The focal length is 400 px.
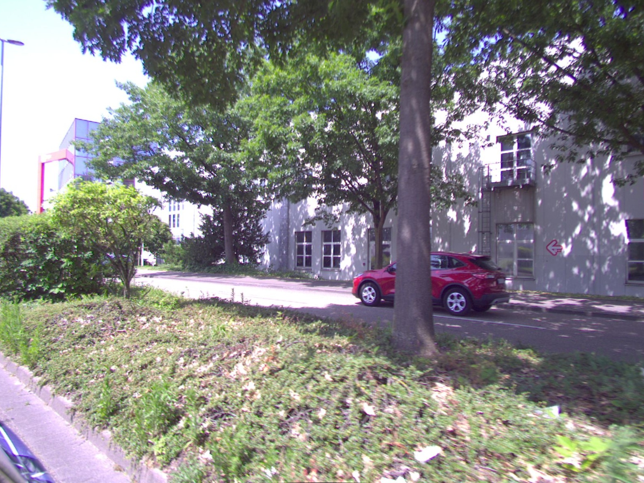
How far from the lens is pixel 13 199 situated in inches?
2804

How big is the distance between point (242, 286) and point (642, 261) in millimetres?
19325

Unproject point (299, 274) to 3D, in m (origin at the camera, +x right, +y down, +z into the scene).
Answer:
(-1.57, 2.19, 27.46)

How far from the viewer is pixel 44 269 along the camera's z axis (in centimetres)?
912

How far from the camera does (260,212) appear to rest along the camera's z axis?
1085 inches

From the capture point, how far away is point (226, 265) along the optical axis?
91.4 feet

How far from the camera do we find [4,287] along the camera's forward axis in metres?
8.96

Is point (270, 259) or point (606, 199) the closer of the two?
point (606, 199)

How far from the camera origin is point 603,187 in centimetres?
1971

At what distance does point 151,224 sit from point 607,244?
68.5 ft

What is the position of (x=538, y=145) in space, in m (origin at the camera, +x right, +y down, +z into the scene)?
(11.72, -5.05, 21.66)

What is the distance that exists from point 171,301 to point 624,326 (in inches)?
415

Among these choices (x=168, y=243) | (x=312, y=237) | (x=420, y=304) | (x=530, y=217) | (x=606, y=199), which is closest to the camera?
(x=420, y=304)

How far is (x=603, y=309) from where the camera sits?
36.7 feet

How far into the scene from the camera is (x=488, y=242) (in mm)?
23230

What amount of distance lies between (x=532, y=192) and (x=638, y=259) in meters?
5.69

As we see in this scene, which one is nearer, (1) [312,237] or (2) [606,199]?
(2) [606,199]

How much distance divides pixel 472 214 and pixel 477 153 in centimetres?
354

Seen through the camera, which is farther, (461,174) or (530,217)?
(461,174)

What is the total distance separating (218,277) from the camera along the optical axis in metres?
26.4

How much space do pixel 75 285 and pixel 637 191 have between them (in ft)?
75.2

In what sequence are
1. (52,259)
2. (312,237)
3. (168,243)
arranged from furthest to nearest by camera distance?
(168,243) > (312,237) > (52,259)

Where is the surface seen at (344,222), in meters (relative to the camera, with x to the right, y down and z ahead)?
(1.68, -1.40, 30.38)
